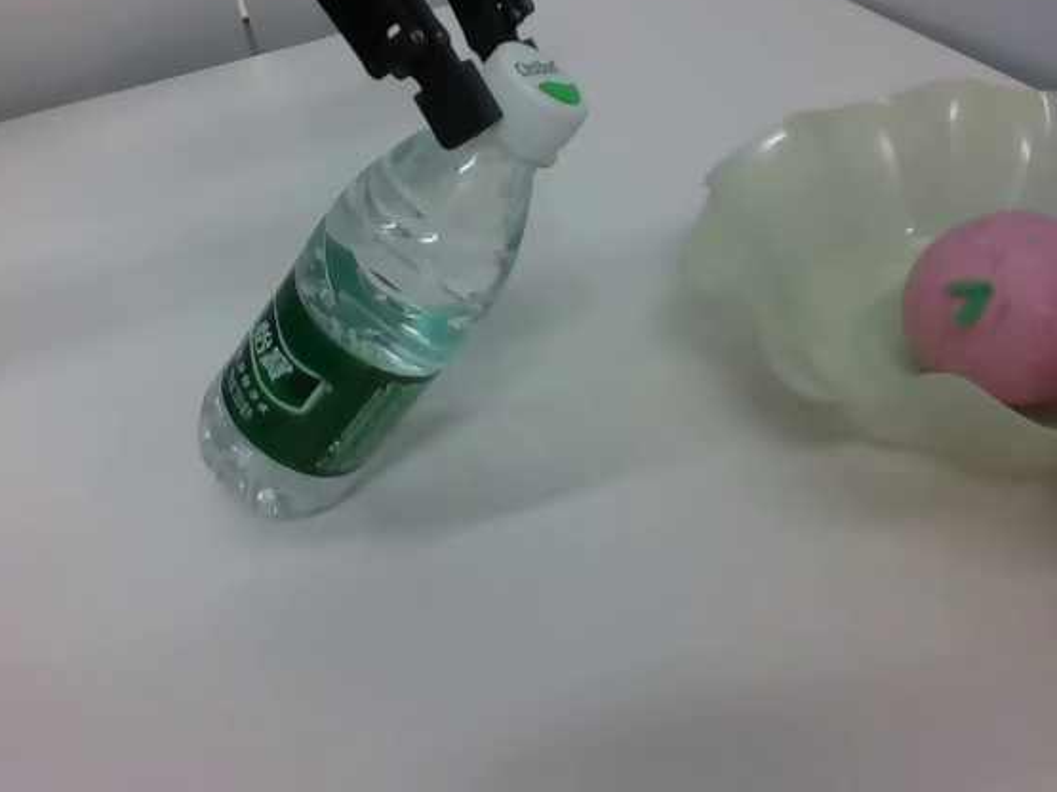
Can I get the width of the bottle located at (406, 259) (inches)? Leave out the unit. 2.2
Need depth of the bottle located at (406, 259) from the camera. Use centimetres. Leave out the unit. 33.4
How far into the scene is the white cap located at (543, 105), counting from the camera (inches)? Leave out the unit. 12.8
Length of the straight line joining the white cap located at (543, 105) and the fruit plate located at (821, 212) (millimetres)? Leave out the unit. 189
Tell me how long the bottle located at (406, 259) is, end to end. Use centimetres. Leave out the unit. 17.8
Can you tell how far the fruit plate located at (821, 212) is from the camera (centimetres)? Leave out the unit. 46.8
